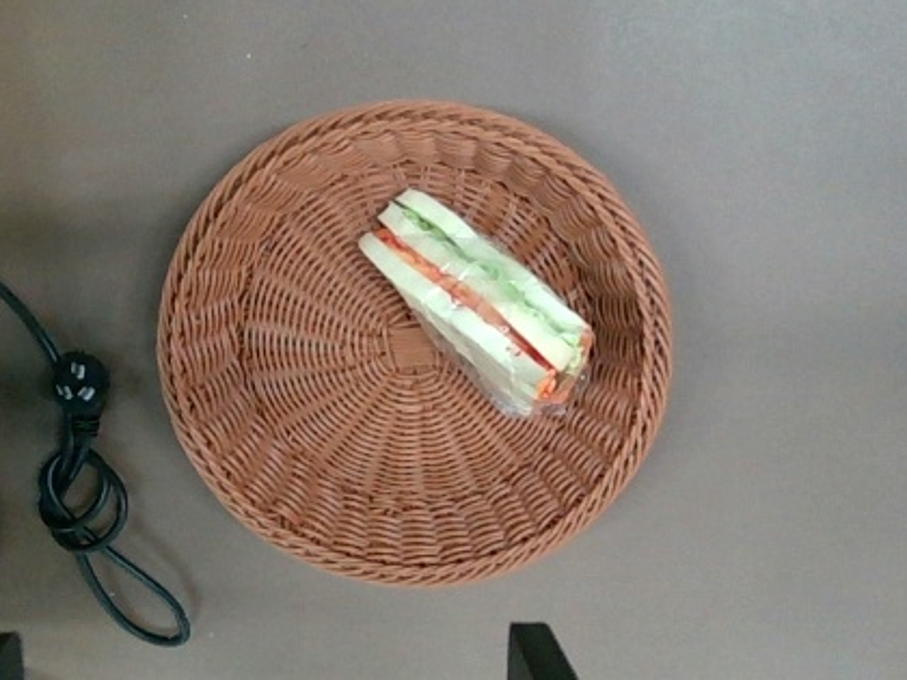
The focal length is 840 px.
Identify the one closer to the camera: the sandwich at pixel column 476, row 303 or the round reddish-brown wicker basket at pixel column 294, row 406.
The sandwich
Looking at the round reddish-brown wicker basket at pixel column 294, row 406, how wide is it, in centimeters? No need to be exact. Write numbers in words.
Twenty-nine centimetres
